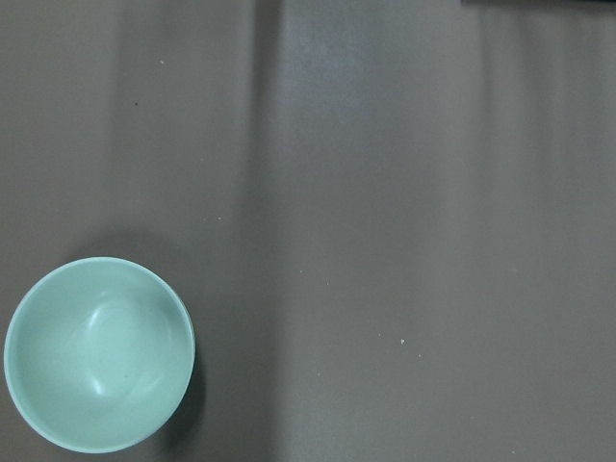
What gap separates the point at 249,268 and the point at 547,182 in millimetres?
263

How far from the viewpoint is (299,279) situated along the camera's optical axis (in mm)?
372

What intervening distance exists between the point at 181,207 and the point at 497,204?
0.269m

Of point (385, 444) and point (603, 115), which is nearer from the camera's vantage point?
point (385, 444)

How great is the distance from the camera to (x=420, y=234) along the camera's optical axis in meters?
0.376

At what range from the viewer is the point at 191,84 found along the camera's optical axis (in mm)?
394

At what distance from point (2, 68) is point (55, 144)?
0.089 m

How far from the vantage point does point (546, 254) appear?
0.372 m

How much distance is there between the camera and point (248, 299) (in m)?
0.371

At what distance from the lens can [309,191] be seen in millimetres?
381

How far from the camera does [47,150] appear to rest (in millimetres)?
388

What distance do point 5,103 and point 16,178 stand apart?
2.76 inches

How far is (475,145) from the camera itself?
0.384 m

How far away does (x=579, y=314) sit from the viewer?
0.366 meters

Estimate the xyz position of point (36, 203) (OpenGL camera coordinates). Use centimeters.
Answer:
(-23.5, 2.2, -38.3)

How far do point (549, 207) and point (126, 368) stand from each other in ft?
1.235

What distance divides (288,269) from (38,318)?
7.60 inches

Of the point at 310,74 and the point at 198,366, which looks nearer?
the point at 198,366

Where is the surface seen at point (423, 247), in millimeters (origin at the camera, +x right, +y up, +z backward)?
(96, -15, -374)

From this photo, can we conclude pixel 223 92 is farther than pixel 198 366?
Yes

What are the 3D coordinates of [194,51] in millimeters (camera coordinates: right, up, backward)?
(-102, 159, -397)
